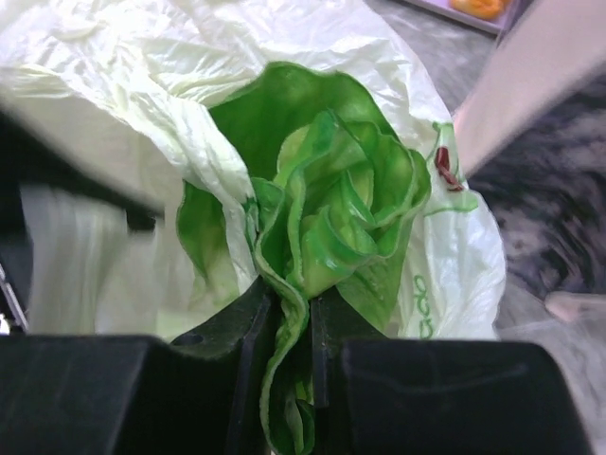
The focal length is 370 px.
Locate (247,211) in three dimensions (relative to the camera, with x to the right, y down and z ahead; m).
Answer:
(-0.020, -0.005, 0.121)

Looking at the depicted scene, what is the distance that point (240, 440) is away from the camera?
0.072 meters

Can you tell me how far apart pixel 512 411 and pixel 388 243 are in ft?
0.302

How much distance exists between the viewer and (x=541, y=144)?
18.0cm

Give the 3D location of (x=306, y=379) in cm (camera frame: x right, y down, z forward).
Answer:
(-0.1, 4.1, 9.9)

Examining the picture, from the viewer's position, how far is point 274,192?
11.8cm

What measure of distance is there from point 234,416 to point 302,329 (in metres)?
0.036

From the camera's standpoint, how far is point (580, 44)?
13.9 centimetres

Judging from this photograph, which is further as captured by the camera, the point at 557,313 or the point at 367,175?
the point at 557,313

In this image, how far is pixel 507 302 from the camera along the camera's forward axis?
280 millimetres

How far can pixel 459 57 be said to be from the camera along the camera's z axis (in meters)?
0.331

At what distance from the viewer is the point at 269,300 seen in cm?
10.3

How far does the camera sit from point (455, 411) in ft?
0.098

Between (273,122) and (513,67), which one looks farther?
(513,67)

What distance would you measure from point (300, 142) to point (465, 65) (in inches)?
10.55

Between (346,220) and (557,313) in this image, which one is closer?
(346,220)

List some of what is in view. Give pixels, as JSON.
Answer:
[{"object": "pale-green plastic bag", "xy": [104, 66]}, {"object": "cabbage", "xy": [331, 218]}]

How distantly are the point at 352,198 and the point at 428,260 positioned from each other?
0.056m
